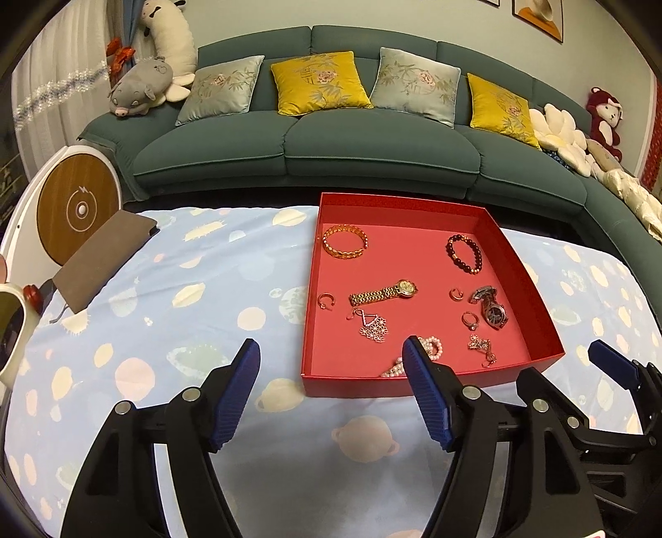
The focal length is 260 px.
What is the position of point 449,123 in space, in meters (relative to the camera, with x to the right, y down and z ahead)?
(0.548, -0.721, 0.950)

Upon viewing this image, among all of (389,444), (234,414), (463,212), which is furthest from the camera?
(463,212)

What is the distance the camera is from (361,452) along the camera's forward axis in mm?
161

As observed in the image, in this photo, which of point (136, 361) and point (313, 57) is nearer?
point (136, 361)

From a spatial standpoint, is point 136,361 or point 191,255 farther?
point 191,255

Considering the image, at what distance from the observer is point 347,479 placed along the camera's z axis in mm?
146

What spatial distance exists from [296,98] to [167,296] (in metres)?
1.038

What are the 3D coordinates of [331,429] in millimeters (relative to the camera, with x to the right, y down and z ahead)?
(-1, 117, 174)

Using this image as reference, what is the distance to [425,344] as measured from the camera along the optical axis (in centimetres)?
21.9

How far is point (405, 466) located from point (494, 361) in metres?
0.132

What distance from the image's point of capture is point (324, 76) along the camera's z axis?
0.893 m

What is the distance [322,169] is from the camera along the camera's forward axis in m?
0.811

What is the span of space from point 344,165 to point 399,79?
62.4cm

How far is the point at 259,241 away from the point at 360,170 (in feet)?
1.962

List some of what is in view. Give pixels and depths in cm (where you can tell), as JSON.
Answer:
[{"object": "green sofa", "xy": [372, 141], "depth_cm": 75.5}, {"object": "brown notebook", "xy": [104, 257]}, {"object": "red tray", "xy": [352, 383], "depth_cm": 16.2}]

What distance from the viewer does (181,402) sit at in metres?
0.064

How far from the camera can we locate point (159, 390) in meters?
0.181

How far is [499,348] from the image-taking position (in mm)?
219
